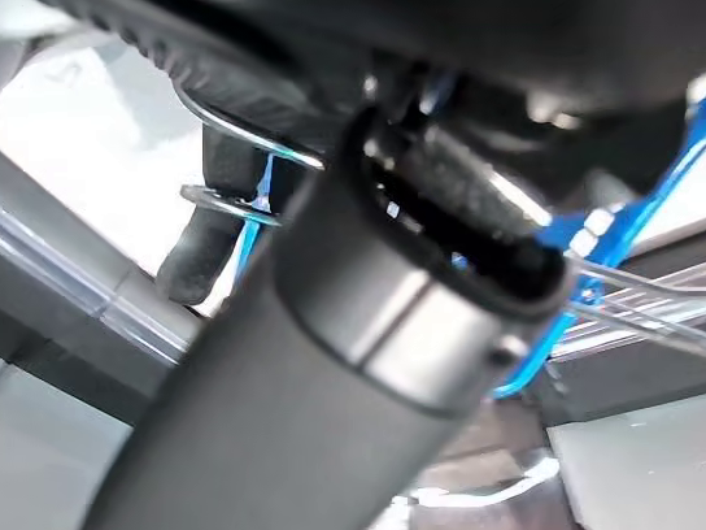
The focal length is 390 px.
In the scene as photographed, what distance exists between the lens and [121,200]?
25.25 inches

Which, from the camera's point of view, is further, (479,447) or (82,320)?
(479,447)

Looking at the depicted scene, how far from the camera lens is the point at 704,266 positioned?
0.541 m

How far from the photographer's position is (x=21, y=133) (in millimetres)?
578

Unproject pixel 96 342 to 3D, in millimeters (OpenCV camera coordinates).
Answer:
(-425, 129, 663)

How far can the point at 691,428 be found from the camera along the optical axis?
638mm

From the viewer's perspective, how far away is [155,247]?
69.6 cm

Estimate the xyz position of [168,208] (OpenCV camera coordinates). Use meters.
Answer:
(-0.295, -0.089, 0.650)

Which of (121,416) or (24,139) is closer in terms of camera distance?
(24,139)

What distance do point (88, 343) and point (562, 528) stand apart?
3.528 ft

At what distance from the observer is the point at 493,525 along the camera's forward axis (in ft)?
3.073

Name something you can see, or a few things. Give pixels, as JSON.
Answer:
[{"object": "metal wire handles", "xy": [231, 205]}]

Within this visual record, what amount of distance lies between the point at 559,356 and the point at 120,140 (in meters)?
0.742

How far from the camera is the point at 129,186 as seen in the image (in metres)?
0.627

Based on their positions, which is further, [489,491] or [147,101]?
[489,491]

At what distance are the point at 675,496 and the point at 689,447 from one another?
0.301 ft

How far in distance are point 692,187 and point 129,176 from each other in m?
0.879

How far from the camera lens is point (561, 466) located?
28.43 inches
